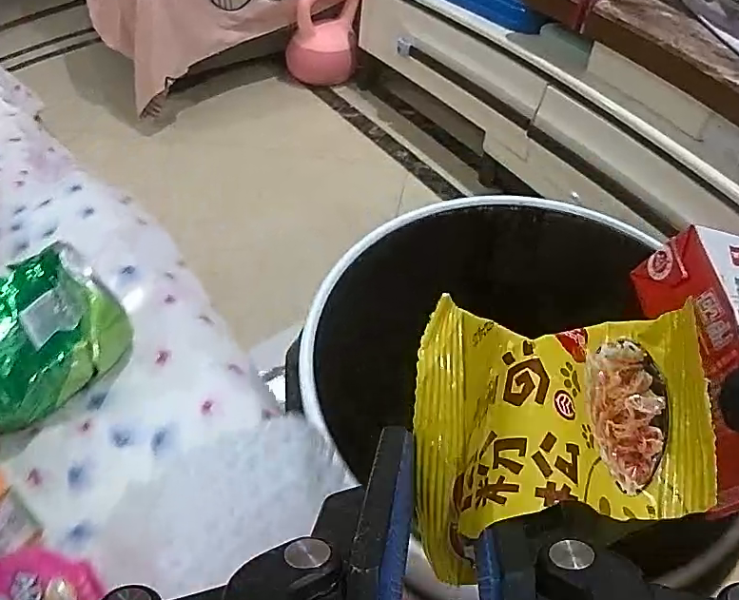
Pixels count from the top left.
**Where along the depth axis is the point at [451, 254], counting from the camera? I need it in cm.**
29.5 cm.

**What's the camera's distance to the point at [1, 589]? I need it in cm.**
15.5 cm.

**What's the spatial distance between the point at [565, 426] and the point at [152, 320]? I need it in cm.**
20.6 cm.

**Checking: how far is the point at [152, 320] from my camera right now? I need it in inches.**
10.2 in.

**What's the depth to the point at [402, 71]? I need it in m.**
1.226 m.

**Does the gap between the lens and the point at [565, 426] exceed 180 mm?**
No.

